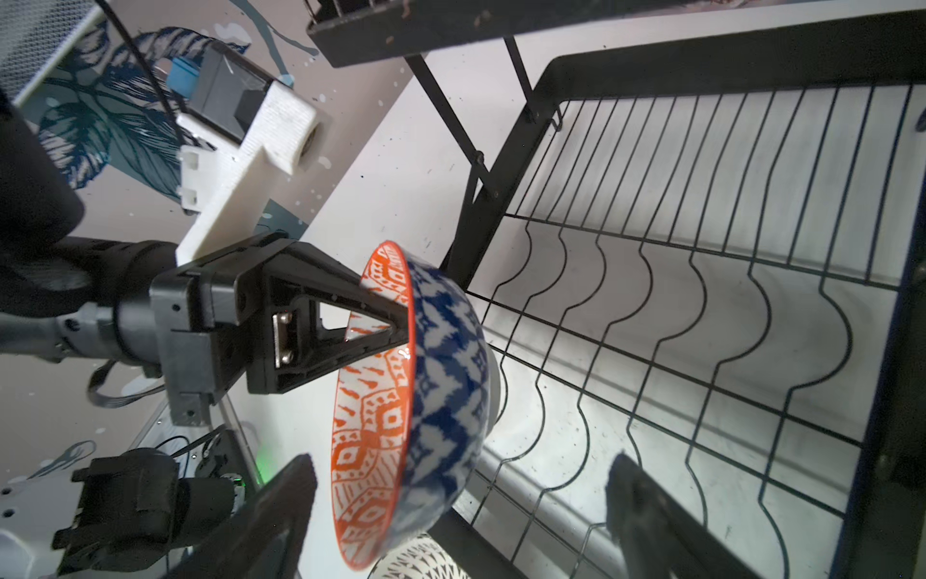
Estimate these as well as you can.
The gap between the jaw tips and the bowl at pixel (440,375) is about 2.6 cm.
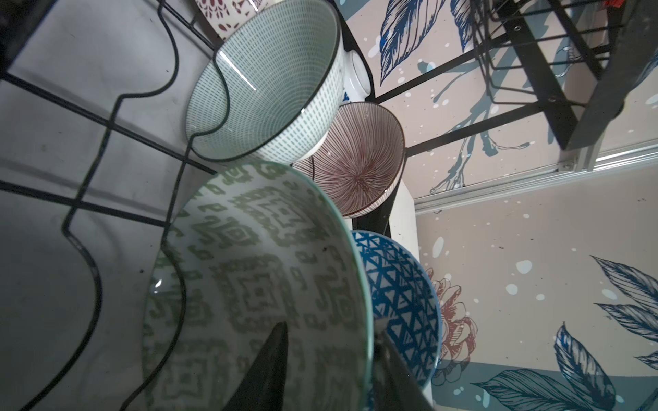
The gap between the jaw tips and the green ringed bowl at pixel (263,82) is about 16.3 cm.
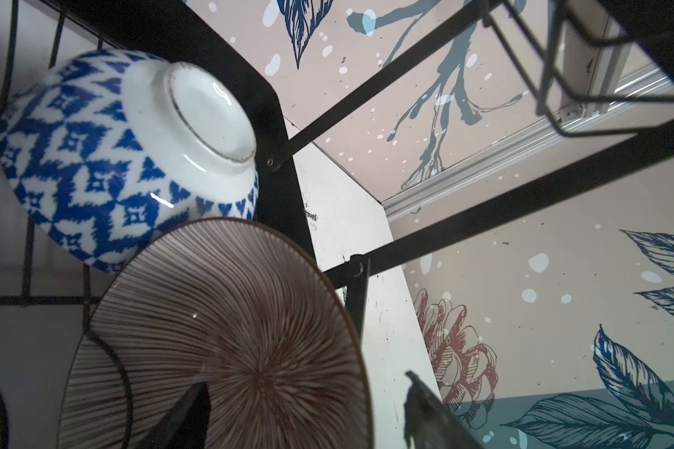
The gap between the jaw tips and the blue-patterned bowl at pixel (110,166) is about 10.2 cm.
